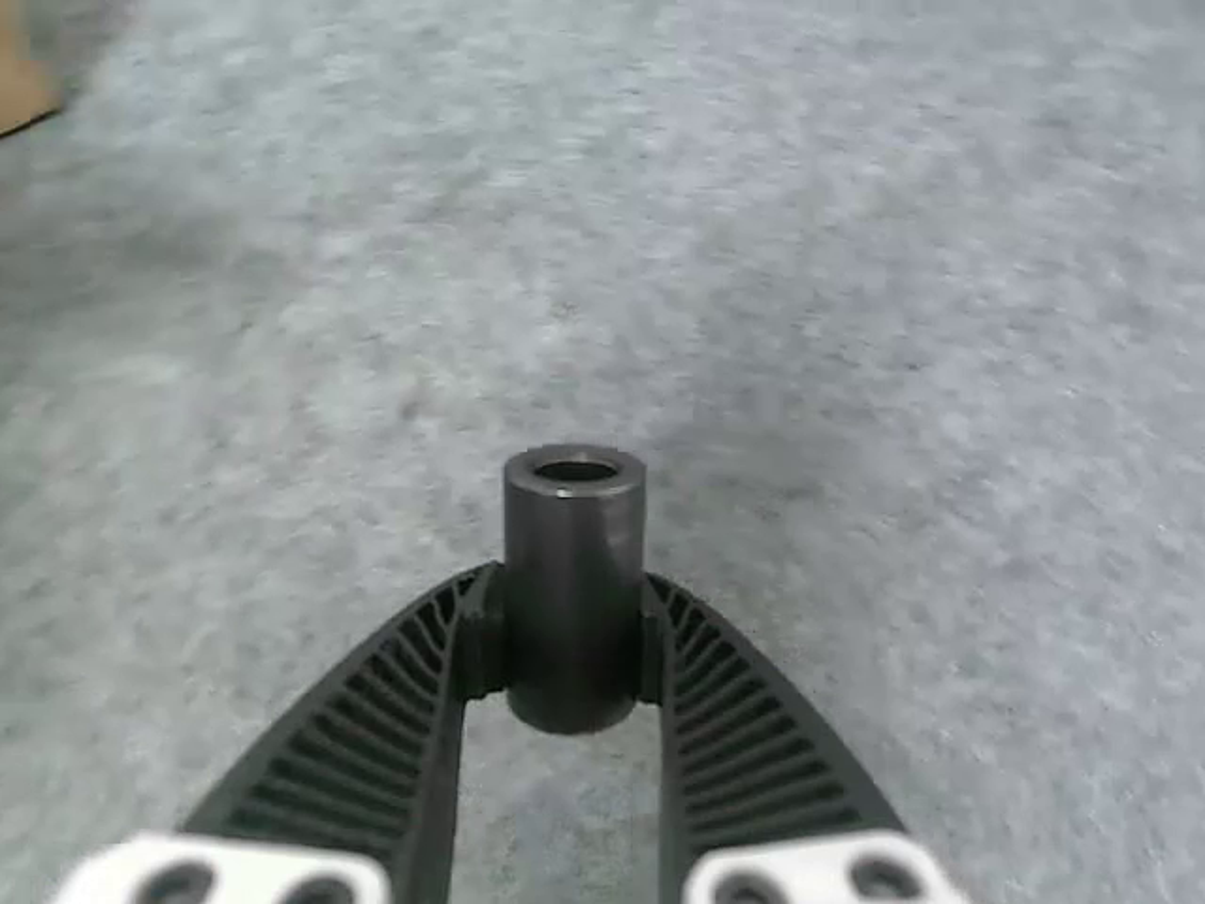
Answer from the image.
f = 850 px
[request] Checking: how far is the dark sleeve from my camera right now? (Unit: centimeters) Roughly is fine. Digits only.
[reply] 12
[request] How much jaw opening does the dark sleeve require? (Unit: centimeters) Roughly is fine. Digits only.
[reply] 2
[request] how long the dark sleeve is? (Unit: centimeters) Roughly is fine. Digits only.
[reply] 4
